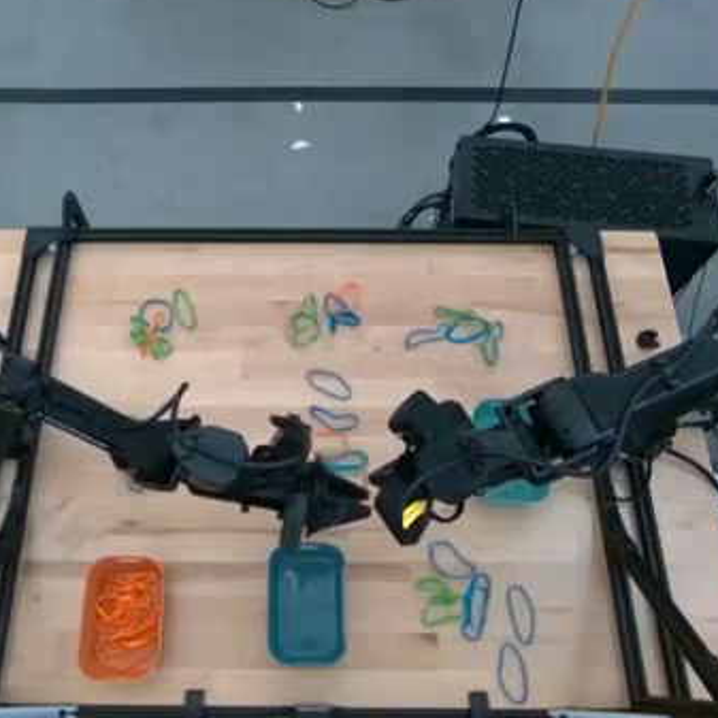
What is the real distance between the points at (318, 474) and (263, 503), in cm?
8.1
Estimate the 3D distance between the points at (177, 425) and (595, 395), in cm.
44.2
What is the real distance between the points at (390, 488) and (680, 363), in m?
0.293
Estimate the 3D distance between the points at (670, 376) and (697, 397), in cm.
21.2
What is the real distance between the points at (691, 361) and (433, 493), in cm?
28.0
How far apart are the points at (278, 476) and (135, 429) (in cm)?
16.7
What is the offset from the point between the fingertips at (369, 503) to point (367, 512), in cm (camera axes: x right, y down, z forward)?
-0.5, 0.4, -2.3
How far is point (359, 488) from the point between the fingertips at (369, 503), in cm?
2.4
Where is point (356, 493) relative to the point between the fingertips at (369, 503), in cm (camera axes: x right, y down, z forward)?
-1.3, -0.8, 1.8
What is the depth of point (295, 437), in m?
0.746
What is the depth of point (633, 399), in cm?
61.2
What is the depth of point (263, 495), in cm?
76.3
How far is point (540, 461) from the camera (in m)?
0.607
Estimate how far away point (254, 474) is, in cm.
76.1
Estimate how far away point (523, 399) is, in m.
0.628
